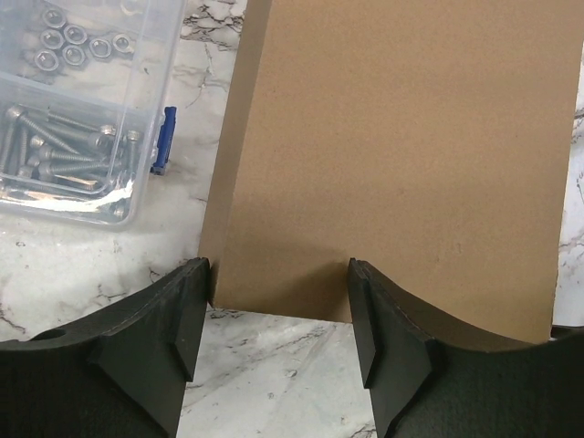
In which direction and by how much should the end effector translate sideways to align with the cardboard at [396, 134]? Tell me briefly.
For the cardboard: 53 mm right.

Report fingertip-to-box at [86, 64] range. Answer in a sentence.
I estimate 136 mm.

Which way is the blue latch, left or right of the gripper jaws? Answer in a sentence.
For the blue latch, it's left.

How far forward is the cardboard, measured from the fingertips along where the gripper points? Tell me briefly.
55 mm along the approach axis.

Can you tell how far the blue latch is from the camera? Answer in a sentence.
The blue latch sits about 150 mm away.

